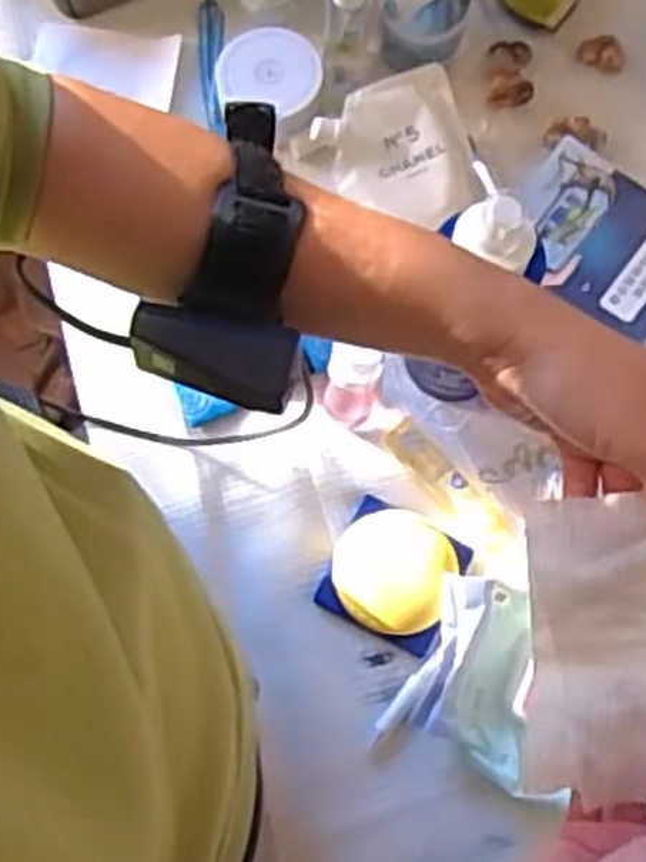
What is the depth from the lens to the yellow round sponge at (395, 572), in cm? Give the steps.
Edges: (331, 572), (459, 572)
Actual size parallel to the image plane ≈ 8.2 cm
Size in pixels = 459 - 331 = 128 px
Focal length ≈ 1080 px
Depth = focal length · actual size / size in pixels = 1080 · 8.2 / 128 = 69.2 cm
